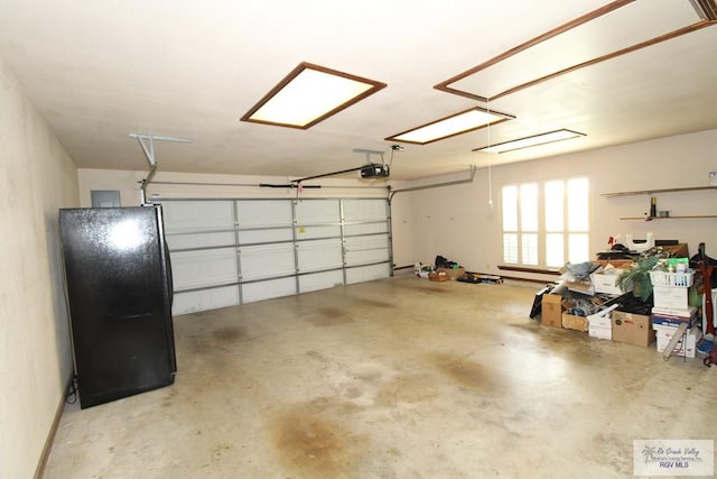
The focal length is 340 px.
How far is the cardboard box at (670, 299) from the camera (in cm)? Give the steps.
Opposite edges: (652, 296), (688, 298)
True size ≈ 36.0 cm
Size in pixels = √((688 - 652)² + (298 - 296)²) = 36 px
Distance from the camera = focal length × true size / size in pixels = 340 × 36.0 / 36 = 340.0 cm
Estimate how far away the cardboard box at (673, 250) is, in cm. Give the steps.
Opposite edges: (657, 246), (688, 246)
True size ≈ 41.0 cm
Size in pixels = 688 - 657 = 31 px
Distance from the camera = focal length × true size / size in pixels = 340 × 41.0 / 31 = 449.7 cm
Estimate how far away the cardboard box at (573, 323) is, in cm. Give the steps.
Opposite edges: (561, 319), (588, 326)
True size ≈ 33.5 cm
Size in pixels = √((588 - 561)² + (326 - 319)²) = 28 px
Distance from the camera = focal length × true size / size in pixels = 340 × 33.5 / 28 = 406.8 cm
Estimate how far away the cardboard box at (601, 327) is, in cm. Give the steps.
Opposite edges: (598, 314), (598, 339)
True size ≈ 28.5 cm
Size in pixels = 339 - 314 = 25 px
Distance from the camera = focal length × true size / size in pixels = 340 × 28.5 / 25 = 387.6 cm
